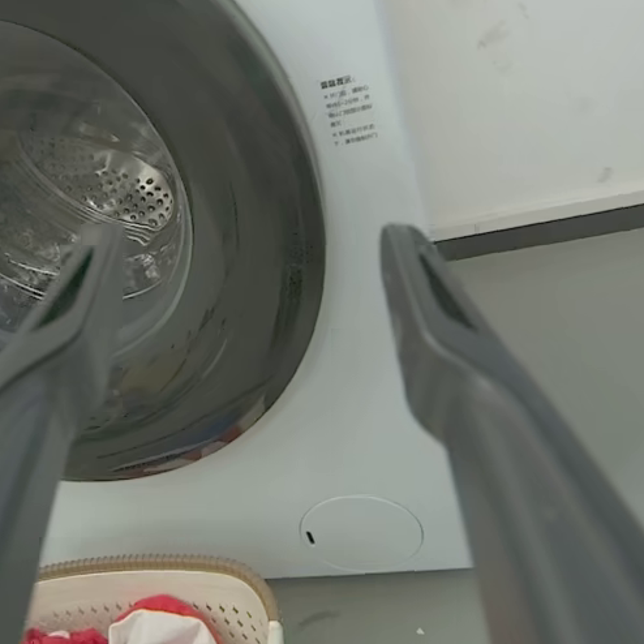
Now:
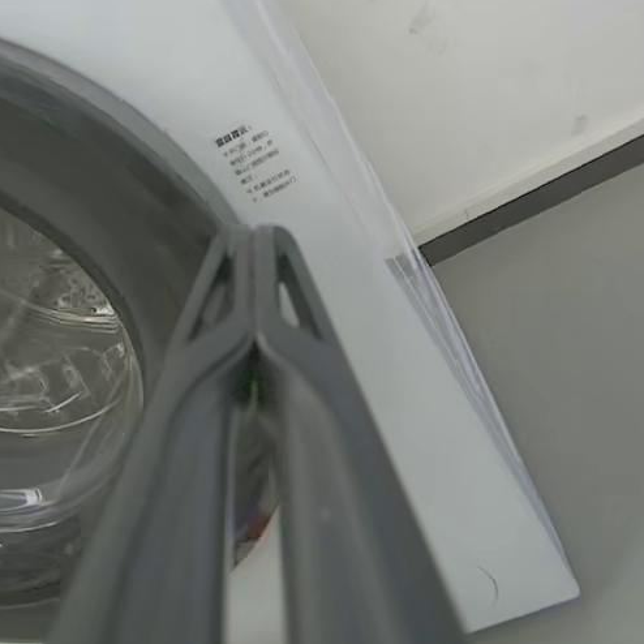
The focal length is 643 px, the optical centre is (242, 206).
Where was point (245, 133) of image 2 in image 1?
[348, 83]
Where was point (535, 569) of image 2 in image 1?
[461, 533]
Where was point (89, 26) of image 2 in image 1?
out of view
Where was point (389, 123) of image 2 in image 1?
[433, 123]
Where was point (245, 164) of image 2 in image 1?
[339, 110]
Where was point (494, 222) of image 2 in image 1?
[499, 242]
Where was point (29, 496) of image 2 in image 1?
hidden
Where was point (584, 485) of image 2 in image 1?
hidden
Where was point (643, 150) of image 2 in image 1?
out of view
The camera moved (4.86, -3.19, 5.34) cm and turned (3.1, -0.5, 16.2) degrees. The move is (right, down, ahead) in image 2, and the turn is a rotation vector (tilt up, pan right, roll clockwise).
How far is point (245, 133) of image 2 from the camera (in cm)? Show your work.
Same point in image 1: (348, 83)
Lens distortion: small
Corrected for the turn = (348, 83) rotated by (-3.1, 0.5, -16.2) degrees = (319, 93)
Disparity in x = 319 − 245 = 74 px
Pixels from centre = 319 − 242 = 77 px
Depth = (focal length × move right − pixels from centre × move ahead) / disparity = (643 × 4.86 − 77 × 5.34) / 74 = (3124.98 − 411.18) / 74 = 2713.8 / 74 = 36.7 cm
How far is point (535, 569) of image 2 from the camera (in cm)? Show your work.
Same point in image 1: (461, 533)
Lens distortion: too large to triangulate
Depth by eye ≈ 51.2 cm
